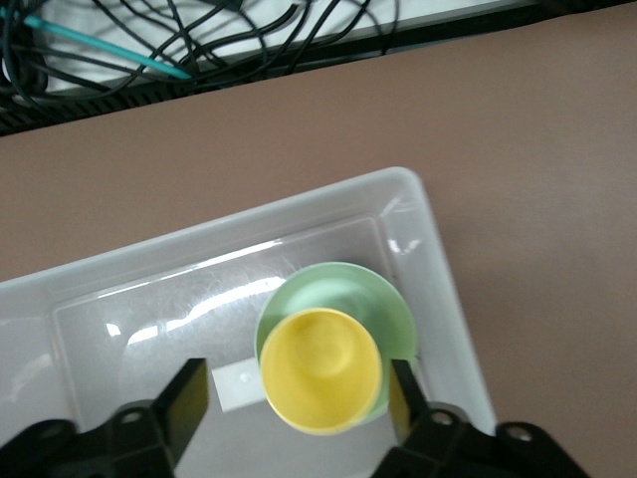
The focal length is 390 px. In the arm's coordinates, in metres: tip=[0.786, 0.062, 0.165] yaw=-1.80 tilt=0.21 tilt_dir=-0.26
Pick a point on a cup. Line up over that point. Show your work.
Cup: pixel (320, 371)
Going straight down, the gripper lands at: (308, 344)
Offset right in the picture ≈ 0.010 m
Offset up in the picture ≈ -0.020 m
Picture right, in the arm's axes = (cos(yaw), sin(yaw)) = (cos(-1.80), sin(-1.80)) = (-0.227, -0.974)
Picture up, in the arm's axes = (-sin(yaw), cos(yaw)) = (0.974, -0.227)
Move = offset right × picture right + offset up × picture up = 0.010 × (-0.227, -0.974) + (-0.020) × (0.974, -0.227) = (-0.022, -0.005) m
New position = tip + move = (0.786, 0.062) + (-0.022, -0.005) = (0.764, 0.057) m
Distance to move = √((-0.022)² + (-0.005)²) = 0.023 m
Lined up already (within 0.02 m)? 0.023 ≥ 0.02, so no
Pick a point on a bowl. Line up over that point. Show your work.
Bowl: pixel (338, 289)
Going straight down, the gripper lands at: (308, 344)
Offset right in the picture ≈ 0.026 m
Offset up in the picture ≈ 0.042 m
Picture right, in the arm's axes = (cos(yaw), sin(yaw)) = (cos(-1.80), sin(-1.80)) = (-0.227, -0.974)
Picture up, in the arm's axes = (-sin(yaw), cos(yaw)) = (0.974, -0.227)
Move = offset right × picture right + offset up × picture up = 0.026 × (-0.227, -0.974) + 0.042 × (0.974, -0.227) = (0.035, -0.035) m
New position = tip + move = (0.786, 0.062) + (0.035, -0.035) = (0.821, 0.027) m
Distance to move = √(0.035² + (-0.035)²) = 0.049 m
Lined up already (within 0.02 m)? 0.049 ≥ 0.02, so no
